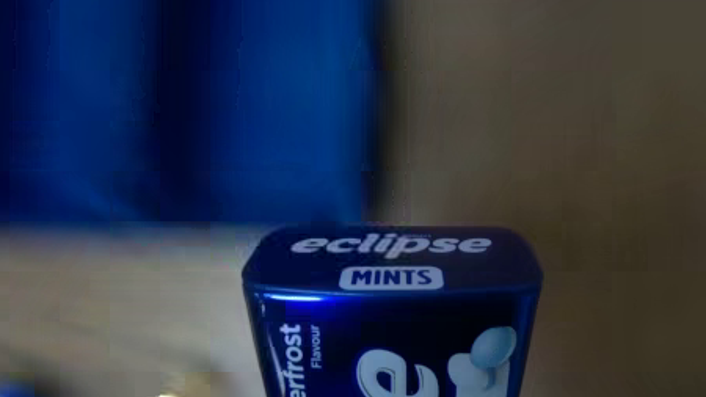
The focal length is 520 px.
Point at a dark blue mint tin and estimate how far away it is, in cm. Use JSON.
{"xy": [391, 308], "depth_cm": 6.1}
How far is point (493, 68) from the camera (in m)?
0.263
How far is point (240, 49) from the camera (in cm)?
26.3
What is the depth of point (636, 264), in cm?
25.7
